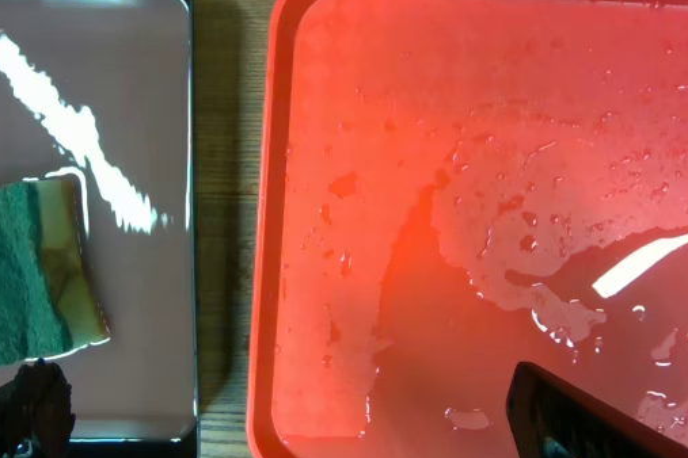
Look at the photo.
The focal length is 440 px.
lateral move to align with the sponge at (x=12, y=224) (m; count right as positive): -0.137
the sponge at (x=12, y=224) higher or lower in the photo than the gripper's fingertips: higher
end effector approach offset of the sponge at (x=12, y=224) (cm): 12.5
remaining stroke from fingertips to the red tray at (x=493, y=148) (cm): 16.7
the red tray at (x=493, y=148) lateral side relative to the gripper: right
